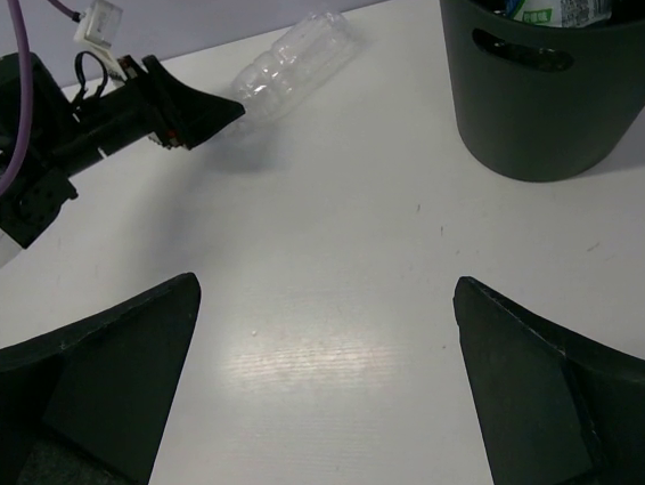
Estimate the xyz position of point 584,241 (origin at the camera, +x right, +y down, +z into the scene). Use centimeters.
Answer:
(26.0, -0.1, 43.1)

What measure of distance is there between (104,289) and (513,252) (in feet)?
1.670

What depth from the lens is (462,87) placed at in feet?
1.218

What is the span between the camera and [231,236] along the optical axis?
559mm

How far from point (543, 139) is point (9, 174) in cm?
45.9

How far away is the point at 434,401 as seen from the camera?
439 mm

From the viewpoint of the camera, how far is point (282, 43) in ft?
1.890

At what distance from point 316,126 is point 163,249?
253 millimetres

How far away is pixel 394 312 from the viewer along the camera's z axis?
473mm

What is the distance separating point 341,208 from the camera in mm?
522

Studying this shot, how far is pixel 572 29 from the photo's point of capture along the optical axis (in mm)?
240

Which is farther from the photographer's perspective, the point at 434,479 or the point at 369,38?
the point at 369,38

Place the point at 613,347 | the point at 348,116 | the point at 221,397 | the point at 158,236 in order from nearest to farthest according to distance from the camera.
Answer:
the point at 613,347
the point at 221,397
the point at 348,116
the point at 158,236

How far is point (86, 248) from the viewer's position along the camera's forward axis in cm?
63.0

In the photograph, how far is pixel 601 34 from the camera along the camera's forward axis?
9.33 inches

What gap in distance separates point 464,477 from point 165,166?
0.519 meters

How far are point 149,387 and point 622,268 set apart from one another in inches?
17.54

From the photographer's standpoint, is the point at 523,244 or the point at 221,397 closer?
the point at 523,244

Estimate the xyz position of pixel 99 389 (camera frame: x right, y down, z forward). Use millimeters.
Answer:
(-46, 30, 94)

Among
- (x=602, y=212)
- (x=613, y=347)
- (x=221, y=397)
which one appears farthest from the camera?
(x=221, y=397)

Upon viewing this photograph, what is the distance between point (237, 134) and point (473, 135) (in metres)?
0.310

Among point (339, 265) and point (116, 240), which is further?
point (116, 240)

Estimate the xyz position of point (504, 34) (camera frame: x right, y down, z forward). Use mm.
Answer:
(112, -128, 265)
